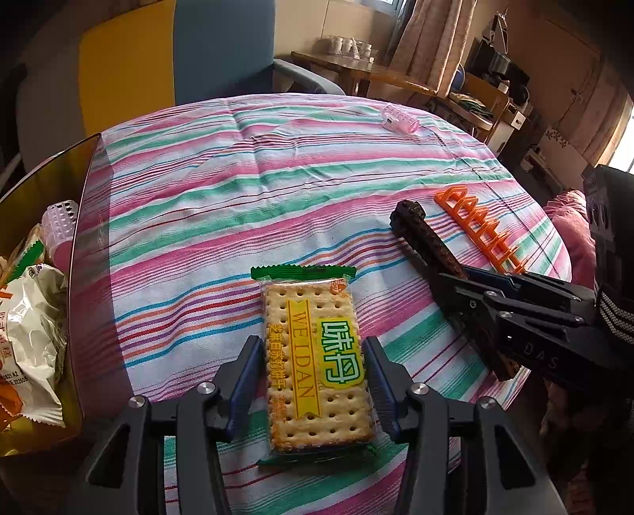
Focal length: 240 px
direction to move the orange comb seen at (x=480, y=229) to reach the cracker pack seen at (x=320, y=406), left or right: left
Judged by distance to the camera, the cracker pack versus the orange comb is closer.
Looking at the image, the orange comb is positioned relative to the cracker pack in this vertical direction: up.
